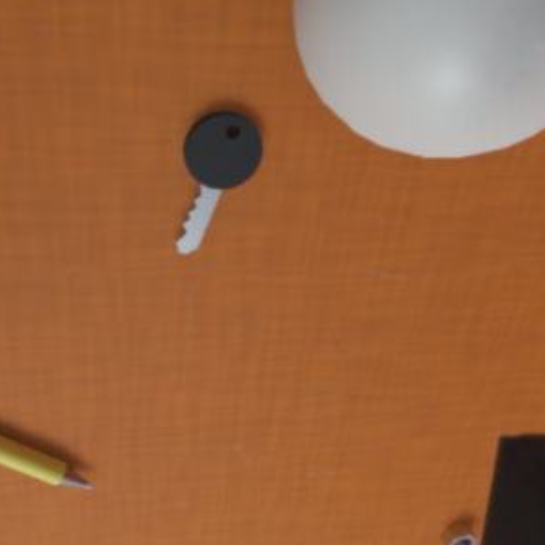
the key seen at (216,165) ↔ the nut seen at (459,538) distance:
213 mm
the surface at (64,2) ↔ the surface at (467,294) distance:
162 mm
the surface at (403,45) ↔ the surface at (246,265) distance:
100 mm
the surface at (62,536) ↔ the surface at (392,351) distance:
148 mm
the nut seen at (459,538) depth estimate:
293 mm
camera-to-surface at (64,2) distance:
144 mm
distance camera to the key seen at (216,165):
174 mm
